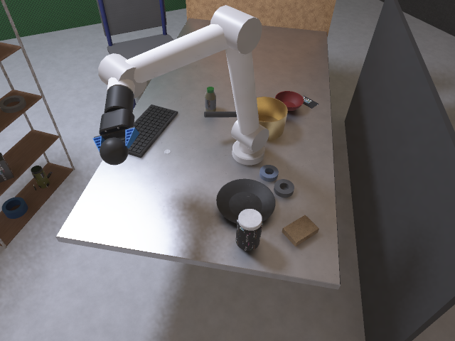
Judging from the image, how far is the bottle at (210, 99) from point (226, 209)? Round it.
2 feet
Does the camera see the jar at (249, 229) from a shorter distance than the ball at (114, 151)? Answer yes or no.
no
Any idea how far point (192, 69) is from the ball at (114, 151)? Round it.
3 feet
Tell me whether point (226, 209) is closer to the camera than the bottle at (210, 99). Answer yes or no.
yes
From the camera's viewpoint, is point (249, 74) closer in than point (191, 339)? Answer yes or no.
yes
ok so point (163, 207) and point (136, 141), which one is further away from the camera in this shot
point (136, 141)
